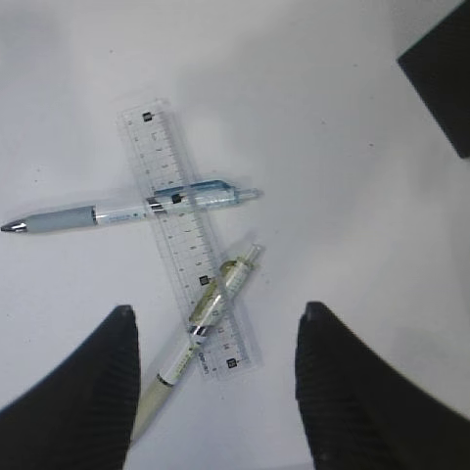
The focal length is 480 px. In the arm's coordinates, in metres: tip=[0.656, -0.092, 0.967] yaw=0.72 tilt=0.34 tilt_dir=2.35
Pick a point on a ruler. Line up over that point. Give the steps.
Ruler: pixel (184, 230)
Where the gripper would land: (215, 233)
Offset right in the picture: about -0.019 m
Offset up in the picture: about 0.002 m
Picture right, in the arm's axes = (cos(yaw), sin(yaw)) = (cos(0.72), sin(0.72)) = (0.752, 0.659)
Picture up, in the arm's axes = (-sin(yaw), cos(yaw)) = (-0.659, 0.752)
Move = offset right * picture right + offset up * picture up = -0.019 * (0.752, 0.659) + 0.002 * (-0.659, 0.752) = (-0.016, -0.011) m
New position = tip + move = (0.656, -0.092) + (-0.016, -0.011) = (0.640, -0.103) m
Distance to move = sqrt((-0.016)^2 + (-0.011)^2) = 0.019 m
Lined up to begin with (within 0.02 m)? 0.019 < 0.02, so yes
